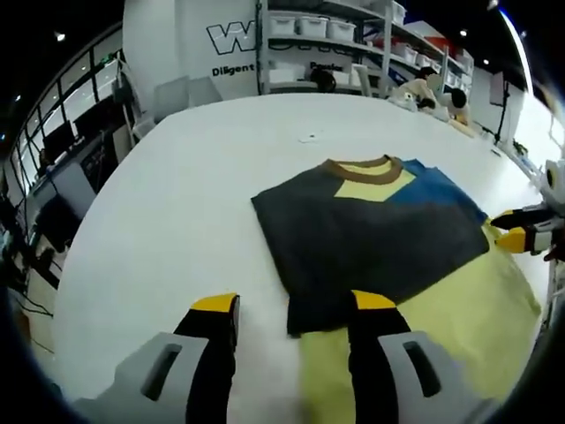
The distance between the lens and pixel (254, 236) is 17.7 cm.
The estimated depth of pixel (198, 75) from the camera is 164.4 cm.
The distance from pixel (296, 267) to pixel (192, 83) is 194.6 cm.
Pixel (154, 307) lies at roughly 11.8 cm from the camera.
